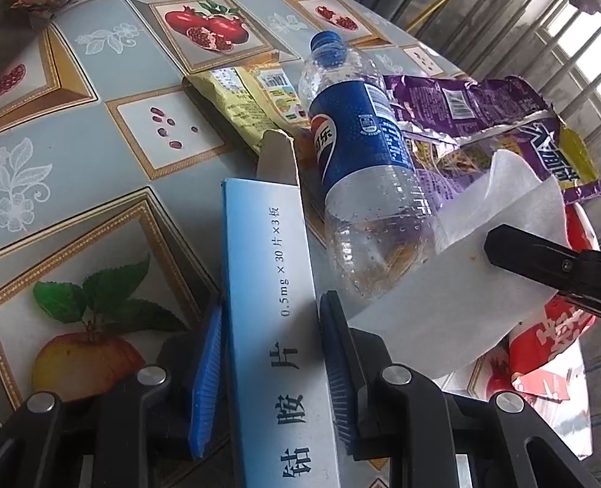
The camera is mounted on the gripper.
1. distance from camera to the spot at pixel [145, 234]?
1. 93 mm 2. 264 mm 3. 187 mm 4. 132 mm
3
2. Looking at this photo, what's the depth of the spot at pixel [172, 455]?
1. 44 mm 2. 68 mm 3. 107 mm
2
3. Depth ordering question: the spot at pixel [266, 391] in front of the spot at pixel [297, 213] relative to the camera?
1. Yes 2. No
1
4. Please compare the spot at pixel [421, 212] and the spot at pixel [231, 228] and say which is nearer to the camera.
1. the spot at pixel [231, 228] 2. the spot at pixel [421, 212]
1
5. What's the distance from my viewpoint to the spot at pixel [215, 457]?
1. 309 mm 2. 152 mm
2
6. Distance from the spot at pixel [231, 228] to the spot at pixel [266, 391]?
1. 54 mm 2. 28 mm
1
